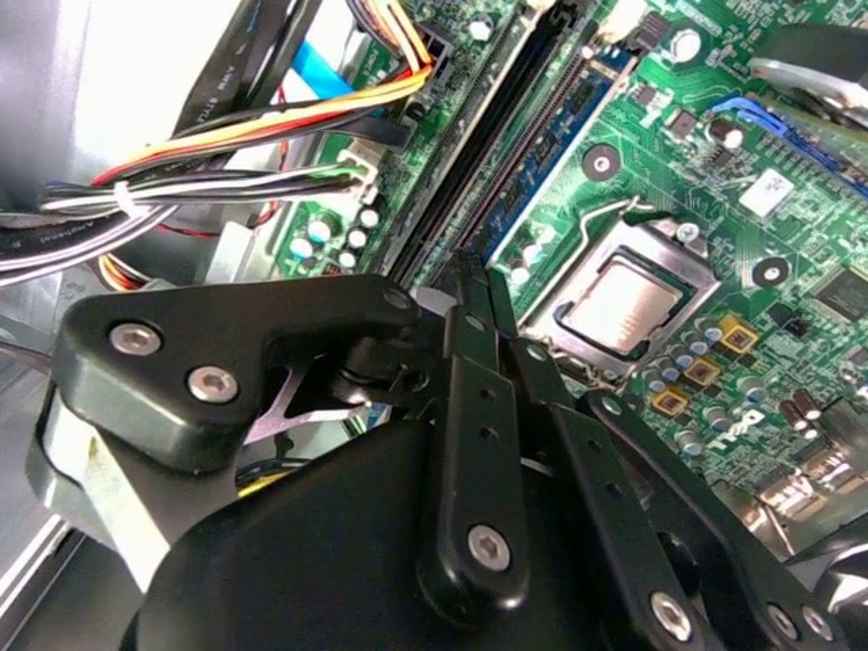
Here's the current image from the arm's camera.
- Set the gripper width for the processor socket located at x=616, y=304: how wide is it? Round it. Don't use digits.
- Six centimetres
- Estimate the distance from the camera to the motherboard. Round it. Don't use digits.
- Seventeen centimetres
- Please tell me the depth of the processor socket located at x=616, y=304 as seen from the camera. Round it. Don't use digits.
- Nineteen centimetres
